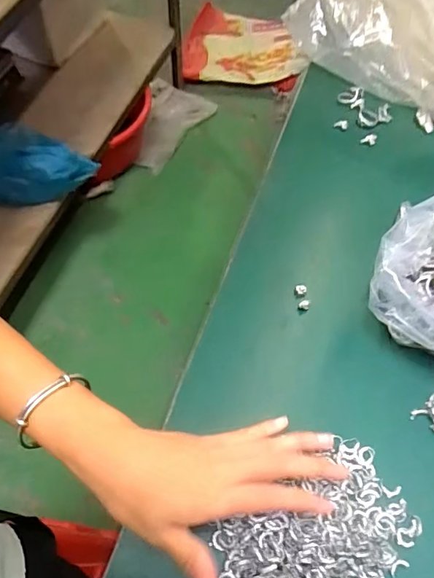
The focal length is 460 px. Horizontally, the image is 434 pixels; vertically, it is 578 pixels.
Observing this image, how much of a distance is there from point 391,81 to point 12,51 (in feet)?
3.96

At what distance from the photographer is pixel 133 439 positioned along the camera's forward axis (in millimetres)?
285

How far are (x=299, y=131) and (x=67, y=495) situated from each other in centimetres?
92.1

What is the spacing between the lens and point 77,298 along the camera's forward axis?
1286 millimetres

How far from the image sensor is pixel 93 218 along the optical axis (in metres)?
1.43

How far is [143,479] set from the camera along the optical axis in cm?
26.0

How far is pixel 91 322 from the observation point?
127.8cm

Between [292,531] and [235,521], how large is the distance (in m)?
0.04

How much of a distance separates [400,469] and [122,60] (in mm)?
1458

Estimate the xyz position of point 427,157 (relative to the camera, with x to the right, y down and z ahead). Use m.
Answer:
(0.218, -0.124, 0.529)

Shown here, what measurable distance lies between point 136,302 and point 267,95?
83.7 centimetres

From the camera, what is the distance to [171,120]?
5.319 ft

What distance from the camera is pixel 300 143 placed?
1.735 feet

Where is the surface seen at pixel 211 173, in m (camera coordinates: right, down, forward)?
(-0.020, -0.315, 1.515)

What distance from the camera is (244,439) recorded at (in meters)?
0.30

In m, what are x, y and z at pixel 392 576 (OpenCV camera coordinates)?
(0.119, 0.194, 0.275)

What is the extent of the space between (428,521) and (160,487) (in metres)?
0.20

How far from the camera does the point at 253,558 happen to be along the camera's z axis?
27.0 centimetres
